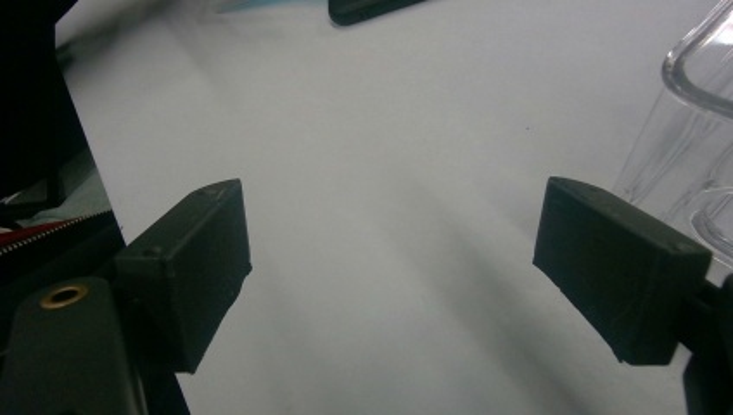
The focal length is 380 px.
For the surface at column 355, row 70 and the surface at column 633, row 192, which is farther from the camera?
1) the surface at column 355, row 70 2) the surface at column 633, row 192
1) the surface at column 355, row 70
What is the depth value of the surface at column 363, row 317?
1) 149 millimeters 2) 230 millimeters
1) 149 millimeters
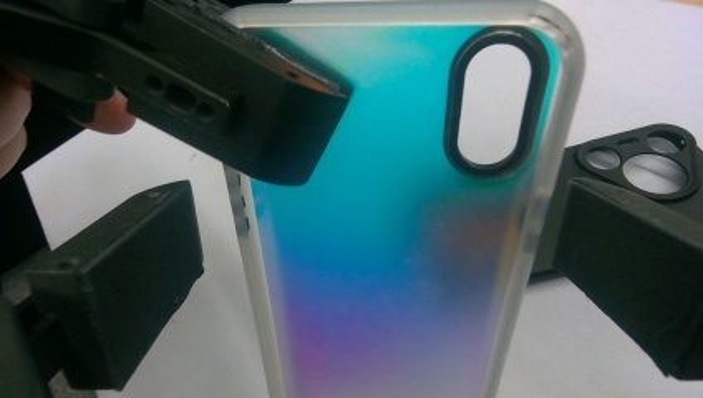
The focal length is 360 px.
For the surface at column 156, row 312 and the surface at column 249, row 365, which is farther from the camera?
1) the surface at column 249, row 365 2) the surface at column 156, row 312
1) the surface at column 249, row 365
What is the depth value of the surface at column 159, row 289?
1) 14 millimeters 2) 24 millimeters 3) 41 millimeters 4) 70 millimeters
4) 70 millimeters
